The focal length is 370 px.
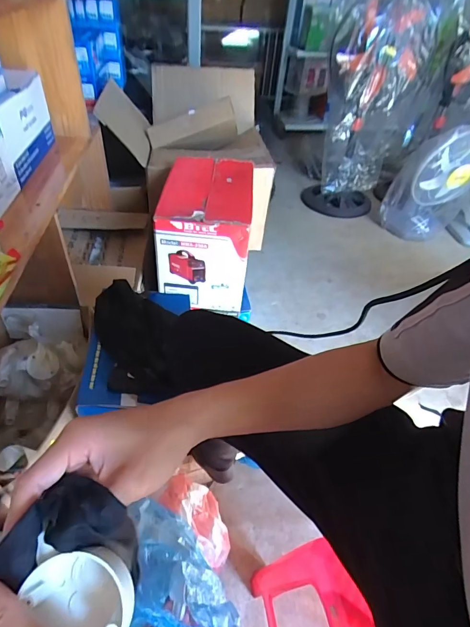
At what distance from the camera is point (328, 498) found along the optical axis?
0.43 meters

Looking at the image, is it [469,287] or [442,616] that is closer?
[469,287]

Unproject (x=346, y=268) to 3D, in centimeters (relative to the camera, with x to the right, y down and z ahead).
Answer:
(50.1, -20.3, 174.6)

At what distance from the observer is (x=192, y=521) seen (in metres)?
0.73

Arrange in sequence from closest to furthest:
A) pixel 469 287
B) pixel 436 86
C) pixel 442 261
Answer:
pixel 469 287 → pixel 442 261 → pixel 436 86

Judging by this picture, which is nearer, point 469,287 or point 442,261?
point 469,287

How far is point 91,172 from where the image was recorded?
1.13 m

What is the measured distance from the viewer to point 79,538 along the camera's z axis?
0.698 ft

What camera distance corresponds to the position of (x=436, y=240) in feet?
6.38

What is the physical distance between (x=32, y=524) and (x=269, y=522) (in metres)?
0.86

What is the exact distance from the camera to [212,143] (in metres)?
1.33

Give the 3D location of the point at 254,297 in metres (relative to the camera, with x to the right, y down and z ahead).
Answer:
(0.078, -0.066, 1.558)

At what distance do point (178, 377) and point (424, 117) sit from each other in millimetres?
2272

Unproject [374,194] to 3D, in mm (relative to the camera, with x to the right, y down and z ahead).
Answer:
(785, -673, 2214)

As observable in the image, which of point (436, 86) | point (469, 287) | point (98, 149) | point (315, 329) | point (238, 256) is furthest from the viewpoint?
point (436, 86)

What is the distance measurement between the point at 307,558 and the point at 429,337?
41.4cm

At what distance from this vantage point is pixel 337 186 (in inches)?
81.12

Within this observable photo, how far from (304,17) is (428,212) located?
4.416ft

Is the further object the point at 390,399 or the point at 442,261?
the point at 442,261

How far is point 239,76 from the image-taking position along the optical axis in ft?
4.30

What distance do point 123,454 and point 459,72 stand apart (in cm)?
216.9

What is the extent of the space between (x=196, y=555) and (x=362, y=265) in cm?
145.9

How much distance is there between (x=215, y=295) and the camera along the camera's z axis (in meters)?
0.98
